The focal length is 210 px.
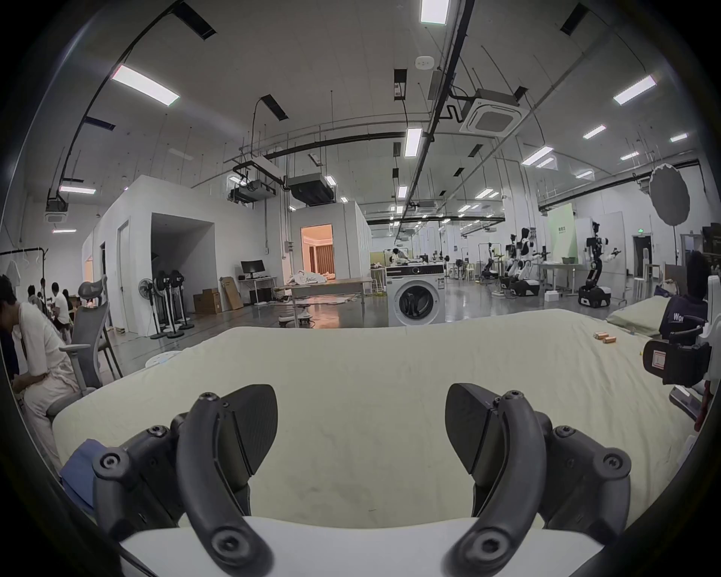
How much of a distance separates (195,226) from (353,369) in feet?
19.735

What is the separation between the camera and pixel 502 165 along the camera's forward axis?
17.900 ft

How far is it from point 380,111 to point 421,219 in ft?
14.185

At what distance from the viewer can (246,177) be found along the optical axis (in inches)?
194.88

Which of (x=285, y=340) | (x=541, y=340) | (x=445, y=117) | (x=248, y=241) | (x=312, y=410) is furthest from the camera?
(x=248, y=241)

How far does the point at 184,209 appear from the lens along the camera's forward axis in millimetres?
3508

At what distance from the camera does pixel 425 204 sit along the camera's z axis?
25.962 ft

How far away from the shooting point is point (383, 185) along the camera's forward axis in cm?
859.6

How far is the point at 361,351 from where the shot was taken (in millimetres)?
749

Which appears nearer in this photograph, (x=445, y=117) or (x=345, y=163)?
(x=445, y=117)

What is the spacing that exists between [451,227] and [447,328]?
7.980m

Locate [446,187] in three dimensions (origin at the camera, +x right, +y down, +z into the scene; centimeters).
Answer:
(382.2, -457.2, 840.0)

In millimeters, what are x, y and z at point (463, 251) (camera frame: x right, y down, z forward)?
(3977, -1446, 7633)

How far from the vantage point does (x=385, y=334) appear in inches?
36.73

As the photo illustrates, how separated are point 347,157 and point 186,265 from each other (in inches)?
265.83

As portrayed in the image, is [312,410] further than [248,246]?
No

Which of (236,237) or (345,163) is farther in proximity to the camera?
(345,163)

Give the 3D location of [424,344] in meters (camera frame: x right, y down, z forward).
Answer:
(0.237, 0.209, 0.763)

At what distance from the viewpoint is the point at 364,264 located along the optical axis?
7481 mm

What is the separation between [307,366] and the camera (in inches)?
25.60

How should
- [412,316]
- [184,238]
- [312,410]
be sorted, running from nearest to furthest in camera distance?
[312,410] → [412,316] → [184,238]

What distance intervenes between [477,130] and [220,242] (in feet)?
20.989

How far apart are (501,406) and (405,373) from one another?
497mm
